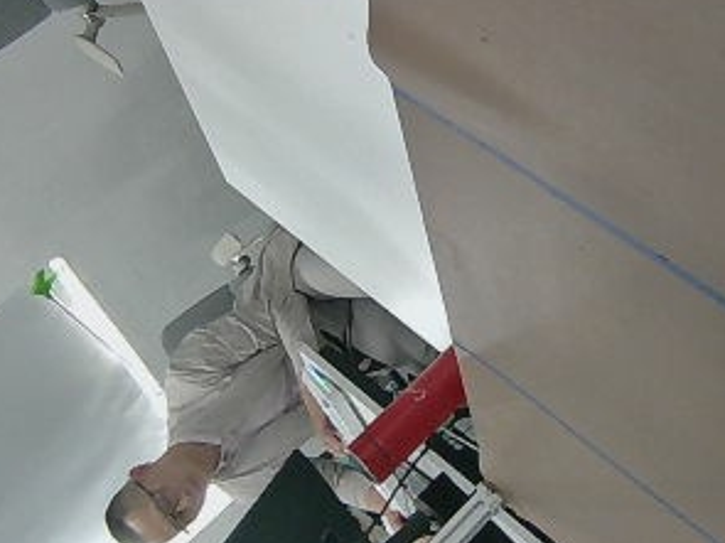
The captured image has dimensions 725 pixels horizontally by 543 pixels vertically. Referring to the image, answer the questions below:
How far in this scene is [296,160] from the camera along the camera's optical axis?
154.7cm

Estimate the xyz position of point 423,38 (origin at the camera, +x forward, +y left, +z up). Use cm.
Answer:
(79.1, -4.3, 16.4)

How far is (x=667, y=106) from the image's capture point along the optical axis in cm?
62.6

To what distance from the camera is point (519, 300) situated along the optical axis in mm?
998

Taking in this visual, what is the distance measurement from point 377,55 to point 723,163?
0.324 metres

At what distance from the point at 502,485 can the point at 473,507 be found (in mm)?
54

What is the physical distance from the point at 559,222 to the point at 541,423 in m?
0.413

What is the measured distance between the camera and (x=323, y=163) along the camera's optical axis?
1.460 metres

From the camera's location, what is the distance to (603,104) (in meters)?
0.676

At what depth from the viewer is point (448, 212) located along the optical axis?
98.0 cm

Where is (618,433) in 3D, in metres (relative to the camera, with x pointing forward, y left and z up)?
(1.041, -0.235, -0.149)

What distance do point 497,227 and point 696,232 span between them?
244 millimetres

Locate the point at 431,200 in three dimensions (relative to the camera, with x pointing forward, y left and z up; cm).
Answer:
(98.8, -6.0, 6.2)

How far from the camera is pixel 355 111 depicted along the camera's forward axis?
4.152 feet

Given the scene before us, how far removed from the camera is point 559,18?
2.126 feet

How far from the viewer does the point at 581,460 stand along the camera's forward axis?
1.177m

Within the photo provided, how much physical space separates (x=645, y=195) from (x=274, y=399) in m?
2.088
